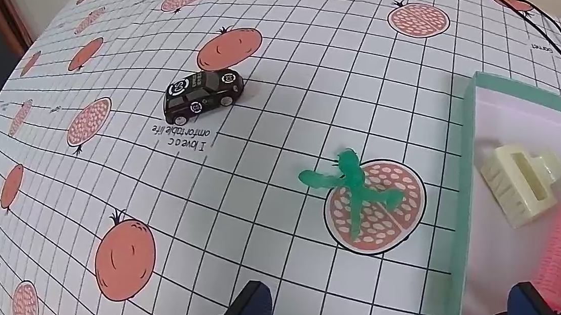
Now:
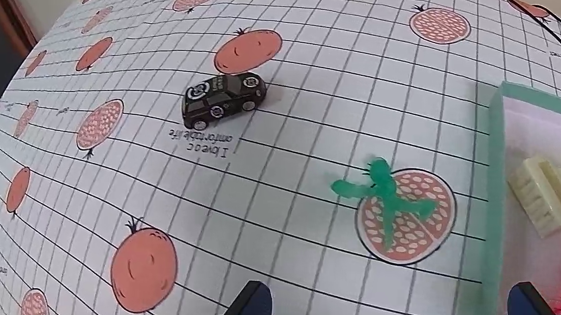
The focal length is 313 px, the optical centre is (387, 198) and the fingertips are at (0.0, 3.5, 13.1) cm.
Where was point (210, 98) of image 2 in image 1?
[190, 94]
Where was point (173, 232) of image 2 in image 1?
[152, 223]
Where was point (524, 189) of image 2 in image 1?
[496, 179]
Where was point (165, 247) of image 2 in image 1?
[145, 238]
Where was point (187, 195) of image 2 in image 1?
[167, 188]
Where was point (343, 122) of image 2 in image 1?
[315, 115]
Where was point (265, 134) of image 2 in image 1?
[241, 128]
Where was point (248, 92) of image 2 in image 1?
[226, 88]
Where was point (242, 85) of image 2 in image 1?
[220, 81]
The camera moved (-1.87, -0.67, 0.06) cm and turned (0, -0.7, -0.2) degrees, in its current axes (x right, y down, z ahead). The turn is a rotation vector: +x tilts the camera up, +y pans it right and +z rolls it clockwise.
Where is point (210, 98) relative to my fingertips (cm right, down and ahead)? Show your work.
Same point in image 1: (190, 94)
Lens distortion: too large to triangulate
Estimated depth ≈ 20.3 cm
Right of the camera ≈ -13.5 cm
Down from the camera ≈ -7.7 cm
From the fingertips = (right, down, depth) - fingertips = (-13.5, -7.7, 20.3) - (0.0, 3.5, 13.1) = (-13.5, -11.2, 7.2) cm
Would the fingertips close on that exact spot? no
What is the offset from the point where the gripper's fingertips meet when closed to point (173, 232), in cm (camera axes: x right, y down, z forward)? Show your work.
Same point in image 1: (152, 223)
Lens distortion: too large to triangulate
Estimated depth ≈ 18.7 cm
Right of the camera ≈ -15.5 cm
Down from the camera ≈ 2.4 cm
From the fingertips = (right, down, depth) - fingertips = (-15.5, 2.4, 18.7) - (0.0, 3.5, 13.1) = (-15.5, -1.1, 5.6) cm
Would the fingertips close on that exact spot? no
